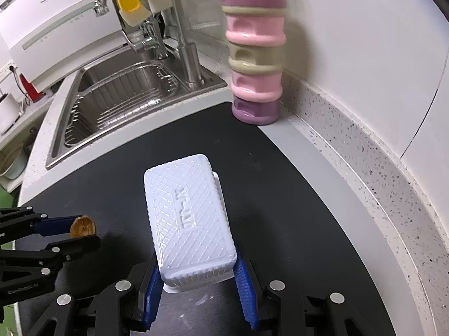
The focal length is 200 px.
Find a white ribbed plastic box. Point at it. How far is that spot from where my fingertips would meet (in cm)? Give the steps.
Where the fingertips would meet: at (202, 253), depth: about 12.9 cm
White ribbed plastic box: at (188, 211), depth: about 10.4 cm
Forward = object depth - fingertip depth = 10.4 - 12.9 = -2.5 cm
Right of the fingertips: about -0.7 cm
Down from the fingertips: about -2.9 cm
Total distance = sqrt(forward^2 + right^2 + down^2) = sqrt((-2.5)^2 + (-0.7)^2 + (-2.9)^2) = 3.9 cm
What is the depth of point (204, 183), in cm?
11.0
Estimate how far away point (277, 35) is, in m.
0.160
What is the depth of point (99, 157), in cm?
29.8
